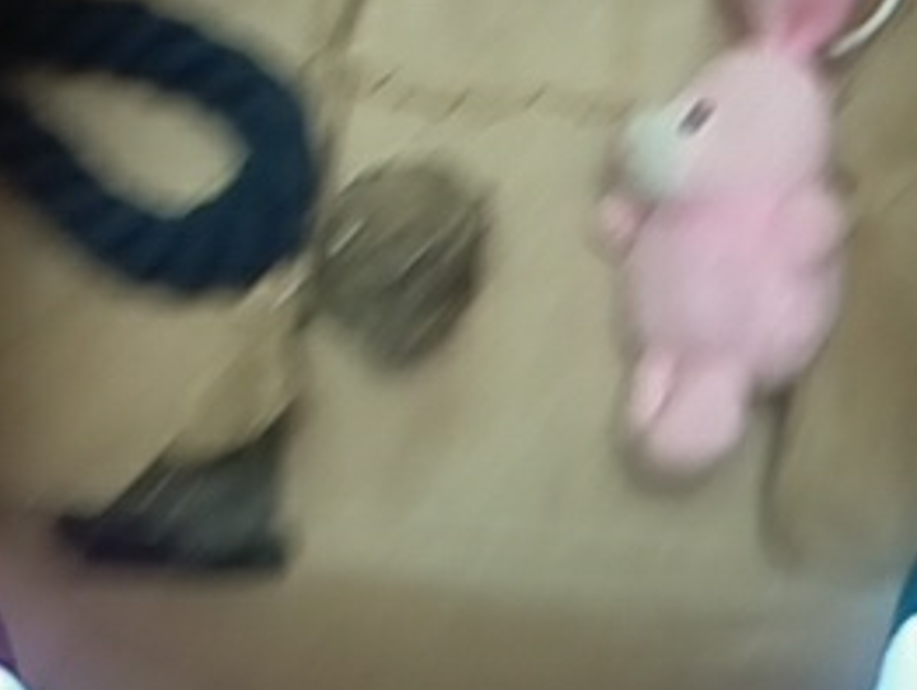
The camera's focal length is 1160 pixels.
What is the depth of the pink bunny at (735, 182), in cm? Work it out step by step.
True span ≈ 3.9 cm
Edge pixels: (624, 172), (837, 193)
Span in pixels = √((837 − 624)² + (193 − 172)²) = 214 px
Distance = focal length × true span ÷ span in pixels = 1160 × 3.9 ÷ 214 = 21.1 cm
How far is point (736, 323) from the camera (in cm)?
21.1
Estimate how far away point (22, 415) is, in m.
0.236
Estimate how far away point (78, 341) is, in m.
0.236
